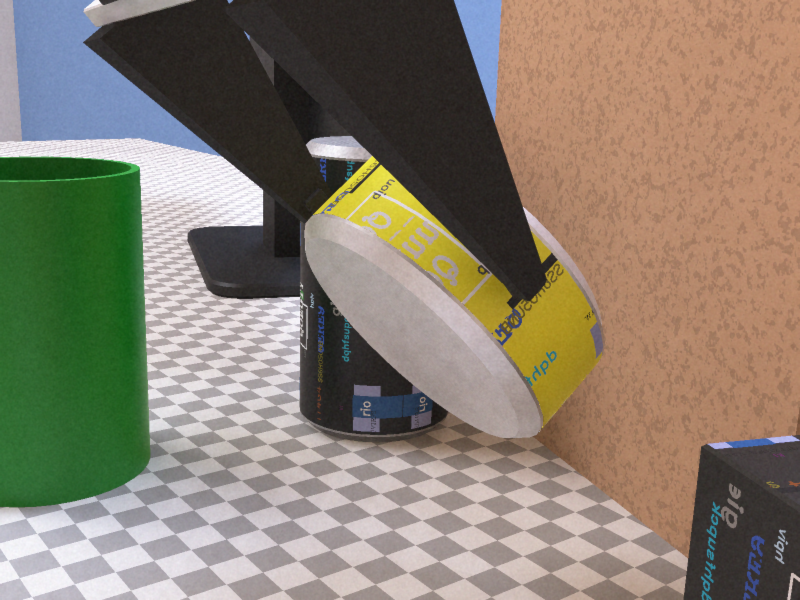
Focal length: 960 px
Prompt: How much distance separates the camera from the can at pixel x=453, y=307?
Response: The can at pixel x=453, y=307 sits about 22.2 centimeters away.

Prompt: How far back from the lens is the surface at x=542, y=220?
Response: Roughly 39.3 centimeters from the viewpoint.

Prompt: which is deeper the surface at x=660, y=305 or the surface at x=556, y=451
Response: The surface at x=556, y=451 is farther.

